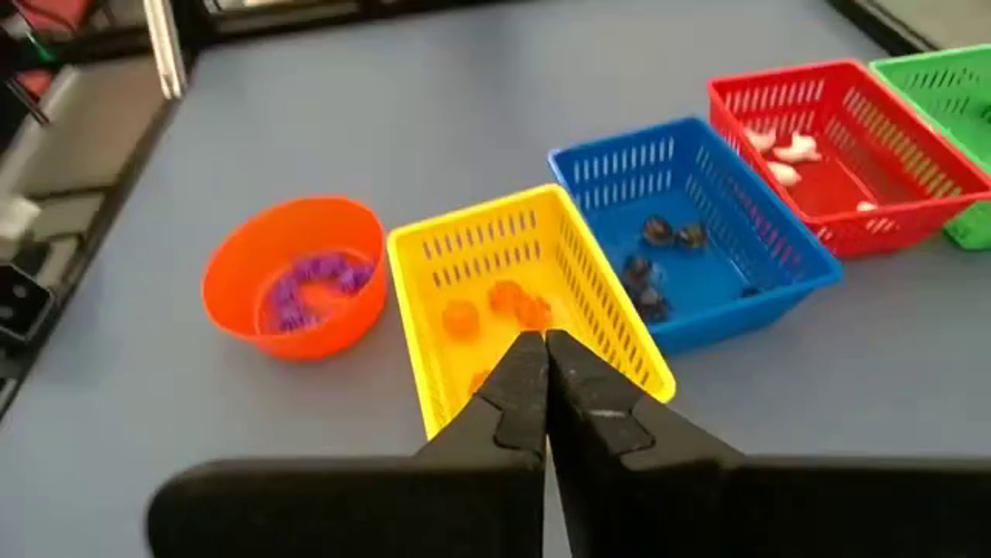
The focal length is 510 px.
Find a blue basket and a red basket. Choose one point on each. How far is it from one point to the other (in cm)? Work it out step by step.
Blue basket: pixel (643, 161), depth ≈ 35.3 cm
Red basket: pixel (790, 96), depth ≈ 37.7 cm
Offset in the image plane ≈ 13.2 cm
Depth offset = 37.7 - 35.3 = 2.4 cm
Total distance = √(offset in the image plane² + depth offset²) = √(13.2² + 2.4²) = 13.4 cm
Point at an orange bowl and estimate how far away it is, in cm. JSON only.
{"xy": [234, 303], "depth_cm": 33.2}
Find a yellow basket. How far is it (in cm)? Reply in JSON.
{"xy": [482, 239], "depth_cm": 31.9}
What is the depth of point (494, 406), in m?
0.07
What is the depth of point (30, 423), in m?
0.32
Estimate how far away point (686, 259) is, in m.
0.33
